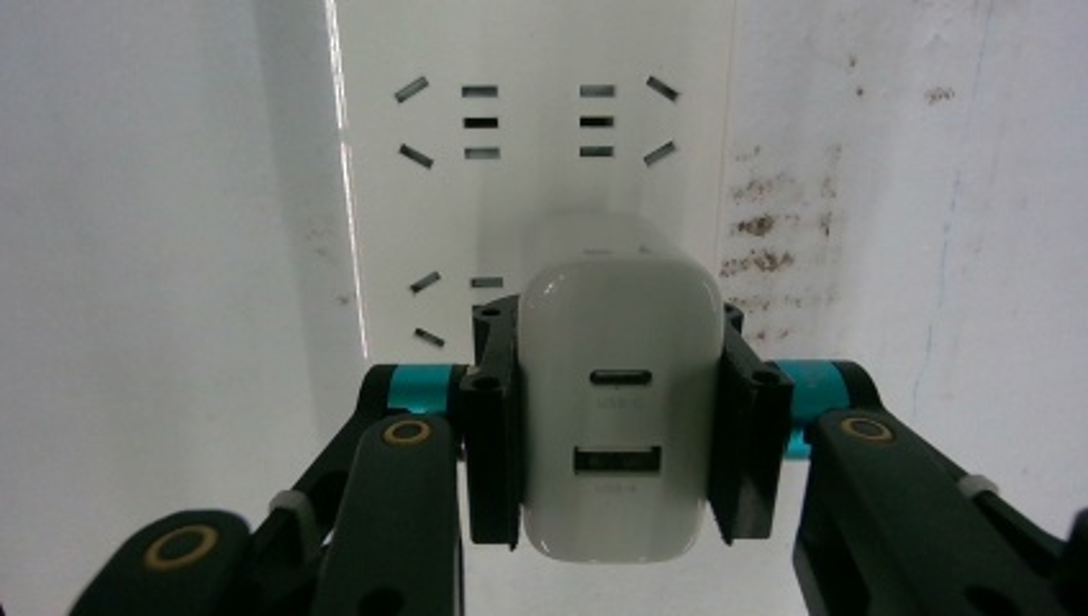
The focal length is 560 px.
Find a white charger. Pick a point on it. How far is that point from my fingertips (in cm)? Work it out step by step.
Where the fingertips would meet: at (587, 339), depth ≈ 11.2 cm
White charger: at (622, 316), depth ≈ 8.1 cm
Ahead = object depth - fingertip depth = 8.1 - 11.2 = -3.1 cm
Right of the fingertips ≈ 0.3 cm
Down from the fingertips ≈ -0.5 cm
Straight-line distance = √(ahead² + right² + down²) = √((-3.1)² + 0.3² + (-0.5)²) = 3.2 cm
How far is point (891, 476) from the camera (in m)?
0.062
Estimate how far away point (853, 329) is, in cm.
17.2
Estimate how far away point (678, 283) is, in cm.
8.0
